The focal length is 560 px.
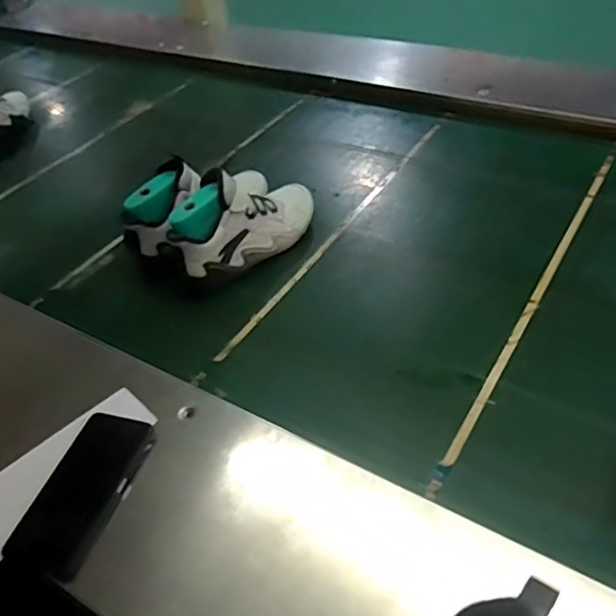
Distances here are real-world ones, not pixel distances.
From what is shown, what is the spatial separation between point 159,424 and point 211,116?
0.839 metres

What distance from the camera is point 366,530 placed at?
1.590 feet

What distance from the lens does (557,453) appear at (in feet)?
1.819

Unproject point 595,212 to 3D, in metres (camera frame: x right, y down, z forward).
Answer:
(0.418, -0.137, 0.819)

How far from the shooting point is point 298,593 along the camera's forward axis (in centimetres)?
45.4

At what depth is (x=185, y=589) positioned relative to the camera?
1.539 feet

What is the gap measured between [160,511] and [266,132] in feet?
2.589

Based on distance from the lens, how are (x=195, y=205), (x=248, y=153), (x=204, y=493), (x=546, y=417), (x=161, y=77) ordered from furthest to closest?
(x=161, y=77) > (x=248, y=153) > (x=195, y=205) > (x=546, y=417) > (x=204, y=493)

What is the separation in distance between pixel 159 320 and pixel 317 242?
26.7 cm

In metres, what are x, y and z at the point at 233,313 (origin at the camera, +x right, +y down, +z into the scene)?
(-0.100, 0.009, 0.765)

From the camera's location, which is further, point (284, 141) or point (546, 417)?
point (284, 141)

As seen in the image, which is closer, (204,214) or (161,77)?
(204,214)

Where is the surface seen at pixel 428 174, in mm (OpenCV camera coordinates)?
(201, -219, 948)

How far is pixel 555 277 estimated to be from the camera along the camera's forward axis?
0.739m

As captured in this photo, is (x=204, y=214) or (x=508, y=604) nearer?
(x=508, y=604)

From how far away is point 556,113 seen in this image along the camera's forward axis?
1.018 meters

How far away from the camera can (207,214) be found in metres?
0.752

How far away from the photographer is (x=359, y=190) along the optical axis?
0.968 metres

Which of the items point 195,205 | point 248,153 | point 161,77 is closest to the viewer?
point 195,205

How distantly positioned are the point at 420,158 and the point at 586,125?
0.289 metres

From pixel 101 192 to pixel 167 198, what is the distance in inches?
16.68

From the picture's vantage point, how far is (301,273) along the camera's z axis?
813 mm

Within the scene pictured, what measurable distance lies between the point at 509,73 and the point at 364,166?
333mm
